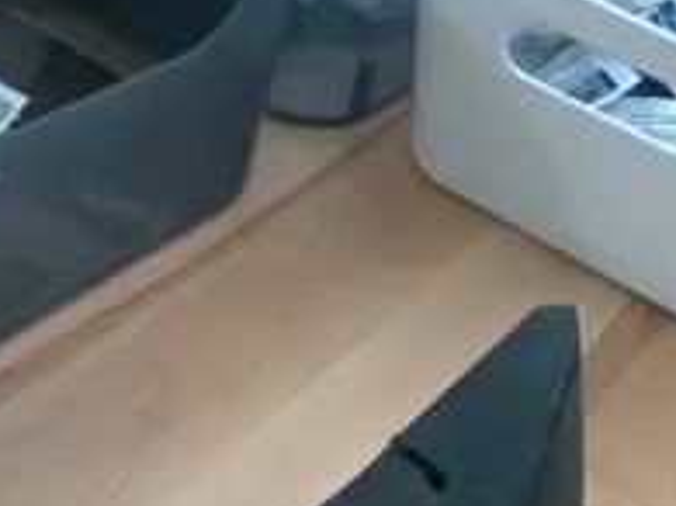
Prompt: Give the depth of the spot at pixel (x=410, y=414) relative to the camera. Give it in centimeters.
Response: 27.7 cm

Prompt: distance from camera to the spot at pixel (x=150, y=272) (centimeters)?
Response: 30.8 cm

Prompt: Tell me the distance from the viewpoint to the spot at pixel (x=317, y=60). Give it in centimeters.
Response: 36.0 cm

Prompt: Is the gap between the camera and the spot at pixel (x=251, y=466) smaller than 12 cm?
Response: No

